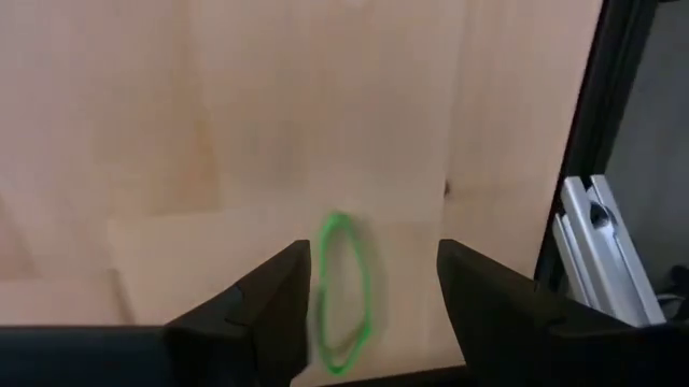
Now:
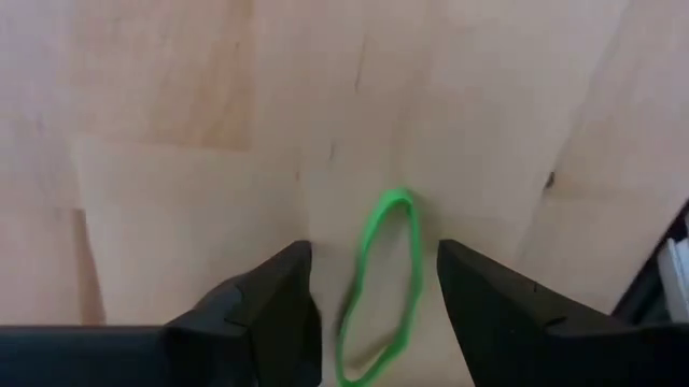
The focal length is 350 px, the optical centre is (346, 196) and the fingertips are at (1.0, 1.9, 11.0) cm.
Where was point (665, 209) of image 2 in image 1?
[544, 189]
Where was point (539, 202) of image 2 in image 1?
[444, 205]
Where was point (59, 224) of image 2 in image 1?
[100, 281]
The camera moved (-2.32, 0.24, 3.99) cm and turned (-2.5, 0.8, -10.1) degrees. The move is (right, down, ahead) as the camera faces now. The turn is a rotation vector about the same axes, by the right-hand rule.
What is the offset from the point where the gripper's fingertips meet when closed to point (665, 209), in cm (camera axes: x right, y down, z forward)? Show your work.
In image 1: (544, 189)
Lens distortion: small
Corrected for the turn = (544, 189) rotated by (2.5, -0.8, 10.1) degrees = (537, 208)
Disparity in x = 537 − 665 = -128 px
Pixels from centre = 537 − 346 = 191 px
Depth = (focal length × move right − pixels from centre × move ahead) / disparity = (350 × (-2.32) − 191 × 3.99) / (-128) = (-812 − 762.09) / (-128) = -1574.09 / (-128) = 12.3 cm
Right of the camera ≈ 11.4 cm
Down from the camera ≈ 0.5 cm
Offset = (right, down, depth) − fingertips = (11.4, 0.5, 12.3) − (1.0, 1.9, 11.0) = (10.4, -1.4, 1.3) cm
Between the fingers? no
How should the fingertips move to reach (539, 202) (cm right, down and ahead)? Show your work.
In image 1: (444, 205)
Lens distortion: small
Corrected for the turn = (444, 205) rotated by (2.5, -0.8, 10.1) degrees = (437, 206)
Disparity in x = 437 − 539 = -102 px
Pixels from centre = 437 − 346 = 91 px
Depth = (focal length × move right − pixels from centre × move ahead) / disparity = (350 × (-2.32) − 91 × 3.99) / (-102) = (-812 − 363.09) / (-102) = -1175.09 / (-102) = 11.5 cm
Right of the camera = (x − centre x) × depth / focal length = (539 − 346) × 11.5 / 350 = 6.3 cm
Down from the camera = (y − centre y) × depth / focal length = (202 − 196) × 11.5 / 350 = 0.2 cm
Offset = (right, down, depth) − fingertips = (6.3, 0.2, 11.5) − (1.0, 1.9, 11.0) = (5.3, -1.7, 0.5) cm
Between the fingers? no
